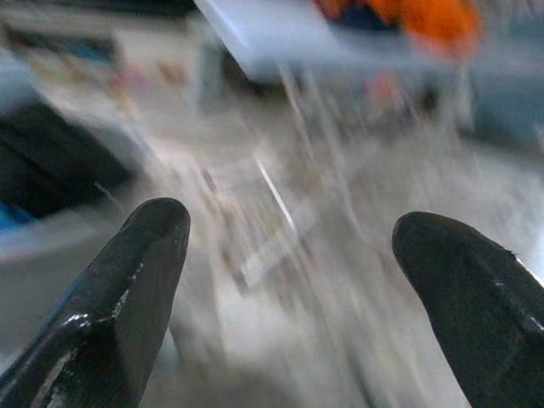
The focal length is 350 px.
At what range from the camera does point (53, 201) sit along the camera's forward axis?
399mm

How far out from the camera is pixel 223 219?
4.076 ft

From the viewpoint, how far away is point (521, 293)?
0.06m

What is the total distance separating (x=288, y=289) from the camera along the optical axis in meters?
1.04

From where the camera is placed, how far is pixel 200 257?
3.572 ft

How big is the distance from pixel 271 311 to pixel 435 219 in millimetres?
936

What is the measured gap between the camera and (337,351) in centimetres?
91.3

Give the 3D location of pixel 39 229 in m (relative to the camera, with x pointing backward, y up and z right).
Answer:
(-0.377, -0.025, -0.260)

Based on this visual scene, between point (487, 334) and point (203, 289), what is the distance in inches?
39.04

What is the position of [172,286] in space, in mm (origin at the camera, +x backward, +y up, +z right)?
(-89, -21, -26)

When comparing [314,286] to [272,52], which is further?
[314,286]

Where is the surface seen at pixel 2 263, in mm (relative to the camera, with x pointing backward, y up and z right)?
(-360, -60, -286)

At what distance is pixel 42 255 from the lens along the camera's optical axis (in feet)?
1.23

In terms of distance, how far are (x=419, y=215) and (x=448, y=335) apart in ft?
0.11

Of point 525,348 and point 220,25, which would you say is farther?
point 220,25

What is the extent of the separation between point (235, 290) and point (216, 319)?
10.8 cm

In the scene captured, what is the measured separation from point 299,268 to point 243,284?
0.20 metres

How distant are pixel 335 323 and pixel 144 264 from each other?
98.4cm

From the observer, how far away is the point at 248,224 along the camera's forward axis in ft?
4.07

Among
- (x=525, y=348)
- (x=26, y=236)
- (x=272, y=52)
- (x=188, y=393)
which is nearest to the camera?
(x=525, y=348)

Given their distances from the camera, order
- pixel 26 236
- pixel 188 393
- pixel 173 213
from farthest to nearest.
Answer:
pixel 188 393 → pixel 26 236 → pixel 173 213

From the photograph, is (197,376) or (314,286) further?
(314,286)

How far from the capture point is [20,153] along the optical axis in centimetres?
38.4
